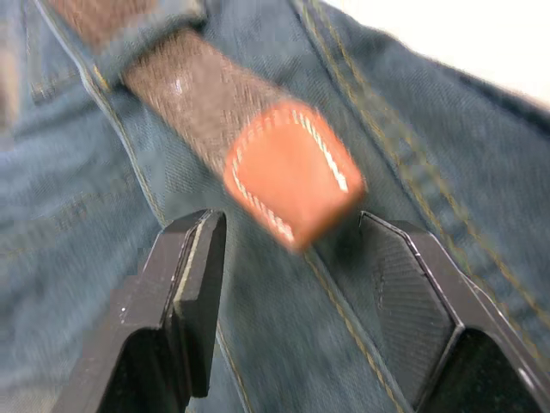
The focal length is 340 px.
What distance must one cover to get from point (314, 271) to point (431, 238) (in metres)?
0.039

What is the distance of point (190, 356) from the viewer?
0.064 metres

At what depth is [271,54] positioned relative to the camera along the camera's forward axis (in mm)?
114

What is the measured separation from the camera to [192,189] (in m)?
0.112

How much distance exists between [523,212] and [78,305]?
0.142m

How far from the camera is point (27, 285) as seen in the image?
0.122m

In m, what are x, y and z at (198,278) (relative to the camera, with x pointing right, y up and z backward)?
(-0.014, -0.014, -0.064)

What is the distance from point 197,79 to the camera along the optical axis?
0.380 ft

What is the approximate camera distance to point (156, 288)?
2.42 inches

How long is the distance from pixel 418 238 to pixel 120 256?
9.7cm

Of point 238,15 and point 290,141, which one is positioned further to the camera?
point 238,15

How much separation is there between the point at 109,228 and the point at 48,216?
27 millimetres

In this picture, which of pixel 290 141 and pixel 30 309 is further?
pixel 30 309

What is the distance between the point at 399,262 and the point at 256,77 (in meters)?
0.076

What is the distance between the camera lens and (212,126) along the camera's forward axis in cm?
11.2

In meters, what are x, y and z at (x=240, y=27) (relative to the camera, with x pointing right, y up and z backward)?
(-0.012, 0.064, -0.121)

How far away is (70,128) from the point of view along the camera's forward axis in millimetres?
134

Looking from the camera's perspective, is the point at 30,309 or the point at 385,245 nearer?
the point at 385,245

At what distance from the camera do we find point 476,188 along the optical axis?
0.308ft

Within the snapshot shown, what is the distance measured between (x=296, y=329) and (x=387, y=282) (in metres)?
0.034

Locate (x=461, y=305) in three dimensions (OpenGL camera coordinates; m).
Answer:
(0.033, -0.018, -0.060)
